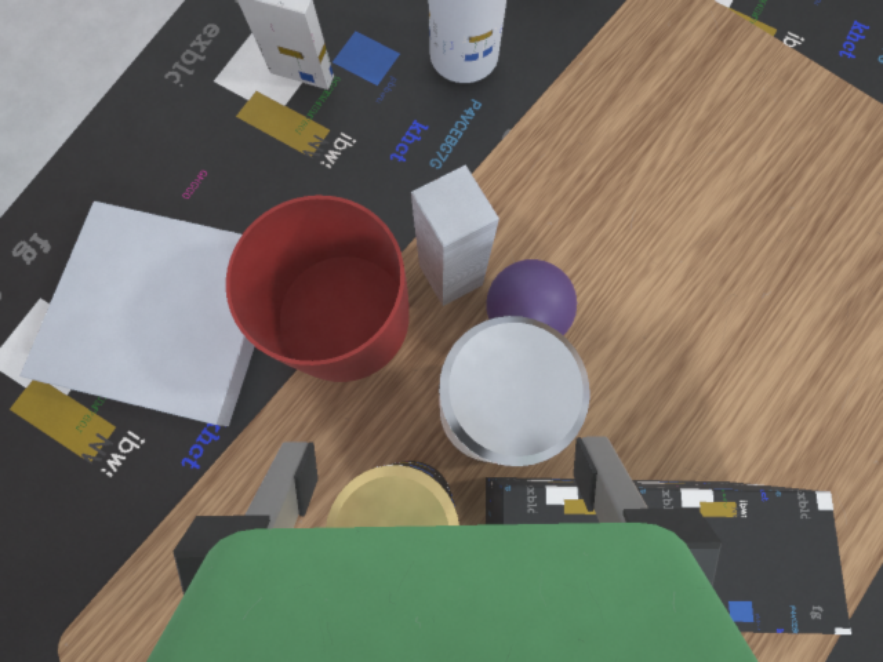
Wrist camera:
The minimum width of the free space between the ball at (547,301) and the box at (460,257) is 8 mm.
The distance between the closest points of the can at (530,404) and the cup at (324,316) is 38 mm.
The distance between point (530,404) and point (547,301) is 96 mm.
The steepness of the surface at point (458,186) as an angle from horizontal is 0°.
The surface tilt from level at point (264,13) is 90°.
